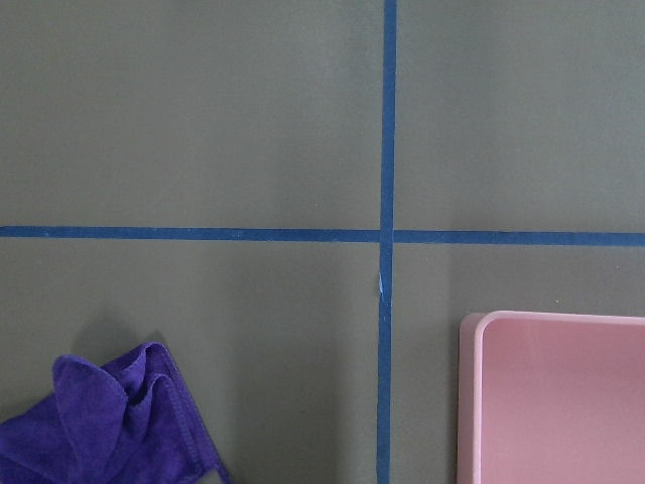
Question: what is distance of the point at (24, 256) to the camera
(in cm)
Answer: 40.3

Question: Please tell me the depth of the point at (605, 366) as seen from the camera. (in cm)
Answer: 34.2

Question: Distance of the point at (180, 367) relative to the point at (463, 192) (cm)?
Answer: 26.7

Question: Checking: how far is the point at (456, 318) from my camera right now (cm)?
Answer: 35.9

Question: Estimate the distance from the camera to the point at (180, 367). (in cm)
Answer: 38.2

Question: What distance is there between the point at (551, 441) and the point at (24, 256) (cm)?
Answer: 45.2

